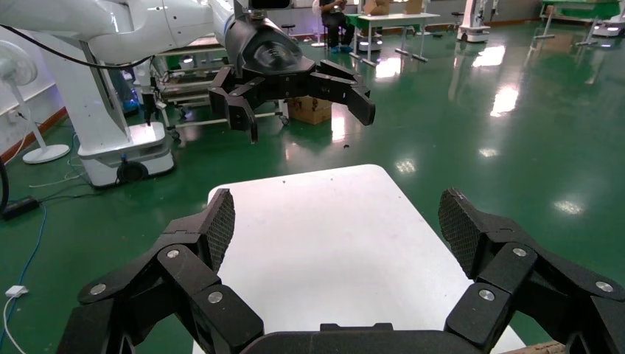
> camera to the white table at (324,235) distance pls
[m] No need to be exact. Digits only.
0.8
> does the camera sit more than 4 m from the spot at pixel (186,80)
no
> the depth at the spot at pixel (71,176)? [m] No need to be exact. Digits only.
2.3
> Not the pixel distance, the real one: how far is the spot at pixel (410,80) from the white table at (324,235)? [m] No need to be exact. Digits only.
3.7
